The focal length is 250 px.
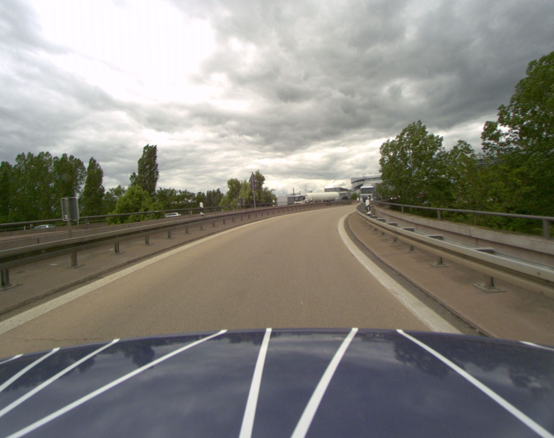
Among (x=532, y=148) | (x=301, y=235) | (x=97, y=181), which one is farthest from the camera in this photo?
(x=97, y=181)

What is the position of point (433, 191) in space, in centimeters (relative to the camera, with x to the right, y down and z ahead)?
(2013, -363, 3324)

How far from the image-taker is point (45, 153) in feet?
213

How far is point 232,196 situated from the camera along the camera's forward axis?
31945mm

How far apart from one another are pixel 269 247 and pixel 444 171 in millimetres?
33269

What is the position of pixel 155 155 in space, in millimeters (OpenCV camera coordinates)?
(-25375, -13230, 51767)

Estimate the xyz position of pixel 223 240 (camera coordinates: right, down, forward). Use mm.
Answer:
(-2137, 842, 10250)

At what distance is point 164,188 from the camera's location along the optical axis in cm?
5398

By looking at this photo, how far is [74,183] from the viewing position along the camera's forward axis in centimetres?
5545

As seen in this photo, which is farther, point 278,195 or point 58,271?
point 278,195

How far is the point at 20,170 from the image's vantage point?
210ft

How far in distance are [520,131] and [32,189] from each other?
94.2 meters

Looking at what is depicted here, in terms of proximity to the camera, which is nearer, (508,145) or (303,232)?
(303,232)

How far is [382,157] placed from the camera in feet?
124

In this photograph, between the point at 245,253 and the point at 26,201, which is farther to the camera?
the point at 26,201

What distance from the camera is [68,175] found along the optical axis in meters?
54.3

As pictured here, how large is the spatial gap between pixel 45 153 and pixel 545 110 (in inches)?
3873

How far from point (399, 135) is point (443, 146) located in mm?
6038

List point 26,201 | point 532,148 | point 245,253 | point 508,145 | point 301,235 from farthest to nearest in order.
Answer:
point 26,201 → point 508,145 → point 532,148 → point 301,235 → point 245,253

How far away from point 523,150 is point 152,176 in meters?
59.8

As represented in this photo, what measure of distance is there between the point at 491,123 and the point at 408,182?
1294 cm

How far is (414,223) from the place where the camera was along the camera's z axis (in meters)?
8.50

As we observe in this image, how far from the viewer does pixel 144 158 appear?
50.9 metres
